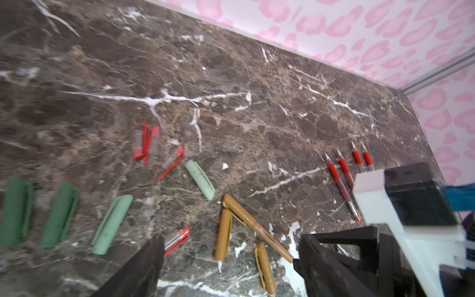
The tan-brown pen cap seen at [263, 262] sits 7 inches from the gripper's fingertips.
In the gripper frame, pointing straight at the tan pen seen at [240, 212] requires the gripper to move down.
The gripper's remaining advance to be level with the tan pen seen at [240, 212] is 4 inches.
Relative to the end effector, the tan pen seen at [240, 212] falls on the right.
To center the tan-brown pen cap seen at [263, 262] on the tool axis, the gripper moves 2 inches to the right and 6 inches down.
